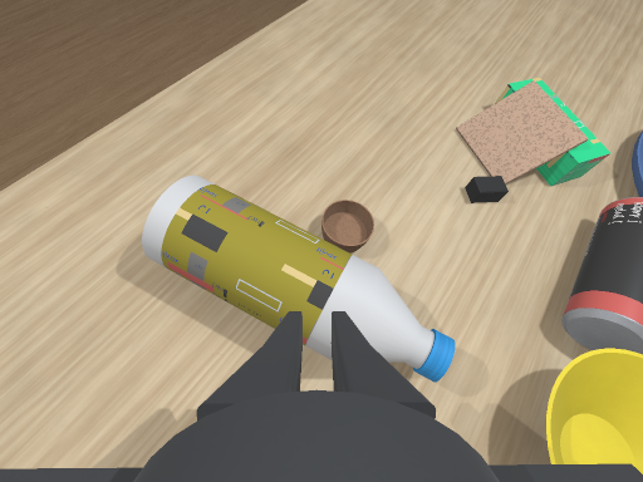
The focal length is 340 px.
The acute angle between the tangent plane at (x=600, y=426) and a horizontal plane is 1°.
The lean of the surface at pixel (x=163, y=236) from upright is 46°.
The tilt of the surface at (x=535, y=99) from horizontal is 33°.
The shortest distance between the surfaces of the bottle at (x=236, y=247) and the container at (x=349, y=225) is 1.6 centimeters.
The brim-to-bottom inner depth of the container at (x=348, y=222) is 1.5 centimeters.
